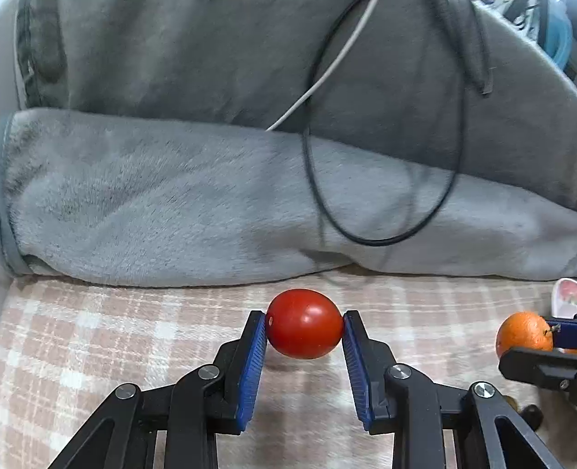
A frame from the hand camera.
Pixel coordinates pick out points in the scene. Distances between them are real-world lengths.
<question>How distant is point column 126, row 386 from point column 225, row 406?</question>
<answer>3 centimeters</answer>
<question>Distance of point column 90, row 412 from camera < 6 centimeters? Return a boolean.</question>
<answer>false</answer>
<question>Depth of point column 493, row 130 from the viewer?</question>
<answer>17 centimeters</answer>
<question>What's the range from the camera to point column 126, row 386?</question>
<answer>7 centimeters</answer>
